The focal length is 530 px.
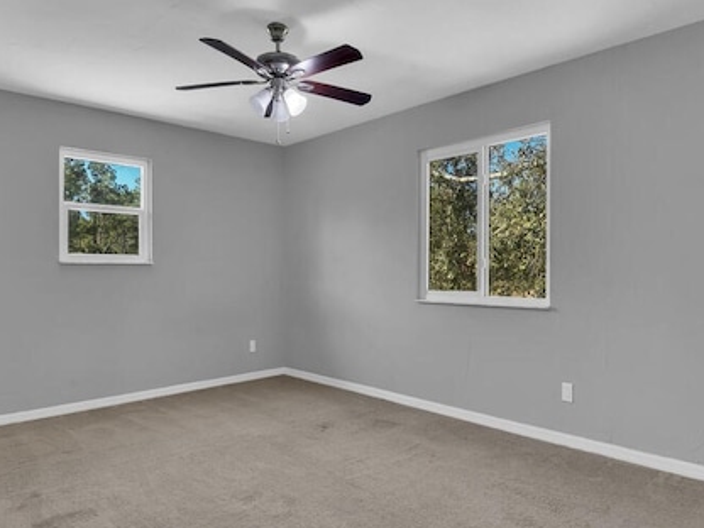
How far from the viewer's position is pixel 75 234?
183 inches

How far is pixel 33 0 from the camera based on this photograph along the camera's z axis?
112 inches

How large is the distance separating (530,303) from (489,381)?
0.70 metres

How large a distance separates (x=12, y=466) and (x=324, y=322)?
3.15 metres

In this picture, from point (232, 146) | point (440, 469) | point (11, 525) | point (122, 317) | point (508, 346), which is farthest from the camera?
point (232, 146)

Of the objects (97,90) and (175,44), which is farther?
(97,90)

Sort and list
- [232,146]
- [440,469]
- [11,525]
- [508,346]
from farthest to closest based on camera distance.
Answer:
[232,146]
[508,346]
[440,469]
[11,525]

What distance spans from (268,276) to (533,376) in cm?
322

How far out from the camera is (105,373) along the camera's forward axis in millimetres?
4744

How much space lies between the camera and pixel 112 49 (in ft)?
11.4

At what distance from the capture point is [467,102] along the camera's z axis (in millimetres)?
4470

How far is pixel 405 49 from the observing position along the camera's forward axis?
3.62 meters

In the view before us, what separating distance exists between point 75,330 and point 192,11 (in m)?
2.98

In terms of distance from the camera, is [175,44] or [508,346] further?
[508,346]

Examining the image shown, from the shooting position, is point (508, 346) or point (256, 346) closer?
point (508, 346)

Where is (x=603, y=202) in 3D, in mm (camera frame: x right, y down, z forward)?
(1682, -409, 3645)

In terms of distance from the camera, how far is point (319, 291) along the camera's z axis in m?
5.78

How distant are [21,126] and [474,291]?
158 inches

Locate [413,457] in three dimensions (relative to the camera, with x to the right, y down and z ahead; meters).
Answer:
(0.41, 1.29, 3.49)

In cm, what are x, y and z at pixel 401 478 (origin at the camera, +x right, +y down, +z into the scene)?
(30, 128, 314)

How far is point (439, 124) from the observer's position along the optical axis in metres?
4.69

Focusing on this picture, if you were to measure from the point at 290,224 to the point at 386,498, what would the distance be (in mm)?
3842

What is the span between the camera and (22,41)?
131 inches
